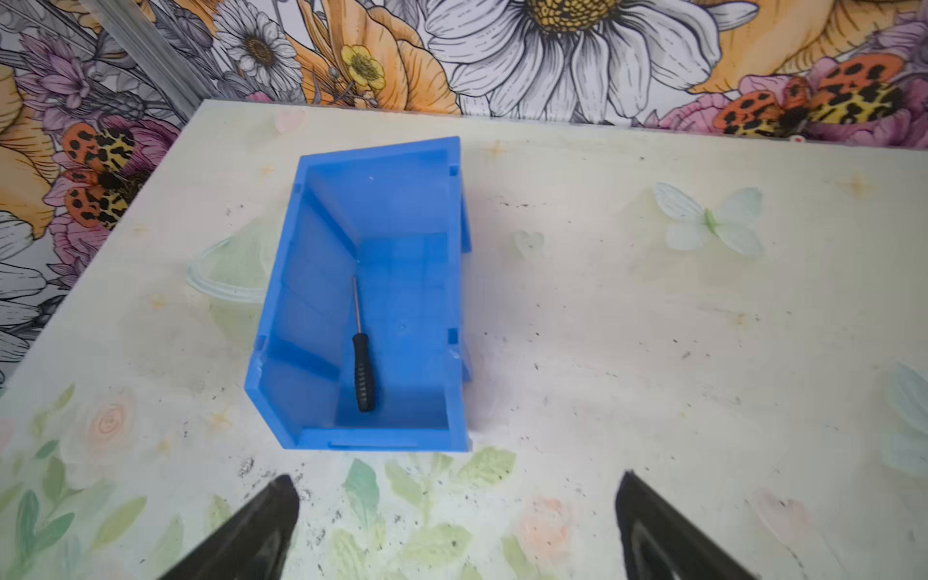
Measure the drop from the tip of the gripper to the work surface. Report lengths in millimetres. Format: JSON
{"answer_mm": 211}
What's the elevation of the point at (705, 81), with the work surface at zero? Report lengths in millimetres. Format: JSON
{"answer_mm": 40}
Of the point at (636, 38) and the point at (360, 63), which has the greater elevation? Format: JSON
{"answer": "point at (636, 38)"}
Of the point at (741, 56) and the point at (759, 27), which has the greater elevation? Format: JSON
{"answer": "point at (759, 27)"}
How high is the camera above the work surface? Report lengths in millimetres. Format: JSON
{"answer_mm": 317}
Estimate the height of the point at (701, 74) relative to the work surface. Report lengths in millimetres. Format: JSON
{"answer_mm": 48}
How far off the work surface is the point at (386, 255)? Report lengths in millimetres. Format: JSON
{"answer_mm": 0}
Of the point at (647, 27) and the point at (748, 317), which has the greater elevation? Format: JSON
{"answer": "point at (647, 27)"}
